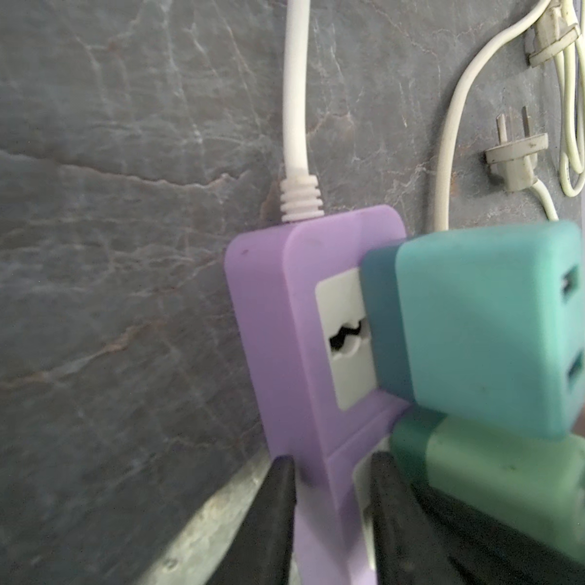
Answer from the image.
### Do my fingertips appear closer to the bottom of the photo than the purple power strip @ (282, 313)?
yes

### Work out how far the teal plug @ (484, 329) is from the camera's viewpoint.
about 6.7 cm

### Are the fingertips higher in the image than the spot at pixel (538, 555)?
yes

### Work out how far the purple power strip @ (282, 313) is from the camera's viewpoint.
about 8.0 cm

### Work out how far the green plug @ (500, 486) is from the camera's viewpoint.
about 7.4 cm

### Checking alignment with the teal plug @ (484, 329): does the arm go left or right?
right

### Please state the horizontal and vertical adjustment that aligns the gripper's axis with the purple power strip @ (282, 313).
left 1.0 cm; up 4.6 cm

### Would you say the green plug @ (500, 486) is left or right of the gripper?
right

